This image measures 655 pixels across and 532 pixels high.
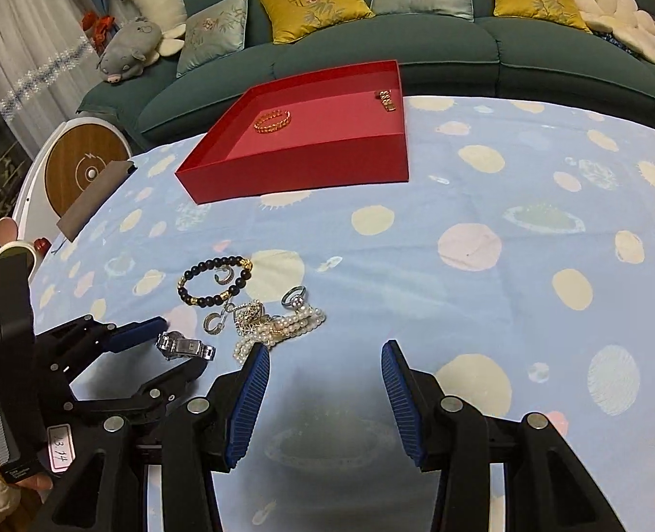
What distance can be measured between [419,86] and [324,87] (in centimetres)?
52.7

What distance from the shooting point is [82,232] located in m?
0.416

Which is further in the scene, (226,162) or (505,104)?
(505,104)

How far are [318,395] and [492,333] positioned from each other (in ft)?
0.363

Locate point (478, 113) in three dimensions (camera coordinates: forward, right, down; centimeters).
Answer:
(30.0, 18.5, -18.7)

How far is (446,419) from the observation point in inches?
2.77

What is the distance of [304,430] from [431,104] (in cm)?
38.5

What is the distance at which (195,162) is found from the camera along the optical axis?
0.316 metres

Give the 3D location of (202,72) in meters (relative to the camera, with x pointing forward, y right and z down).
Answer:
(0.971, -0.513, -0.805)

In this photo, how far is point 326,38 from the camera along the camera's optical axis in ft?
2.609

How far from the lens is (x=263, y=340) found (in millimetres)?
188

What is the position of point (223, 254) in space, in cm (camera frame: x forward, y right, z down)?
(25.9, -9.4, -1.0)

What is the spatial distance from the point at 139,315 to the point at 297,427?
7.55 inches

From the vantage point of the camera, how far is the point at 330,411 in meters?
0.157

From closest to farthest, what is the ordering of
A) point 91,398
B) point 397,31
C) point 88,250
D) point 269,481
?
point 269,481 < point 91,398 < point 88,250 < point 397,31

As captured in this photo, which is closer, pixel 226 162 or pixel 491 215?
pixel 491 215

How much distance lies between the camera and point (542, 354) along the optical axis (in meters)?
0.139

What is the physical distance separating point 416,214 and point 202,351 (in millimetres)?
195

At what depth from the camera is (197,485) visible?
0.047 meters

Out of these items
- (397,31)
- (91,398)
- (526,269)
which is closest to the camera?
(526,269)

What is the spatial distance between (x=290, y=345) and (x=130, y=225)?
12.68 inches

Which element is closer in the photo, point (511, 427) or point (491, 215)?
point (511, 427)

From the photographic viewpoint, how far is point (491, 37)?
1.946 feet
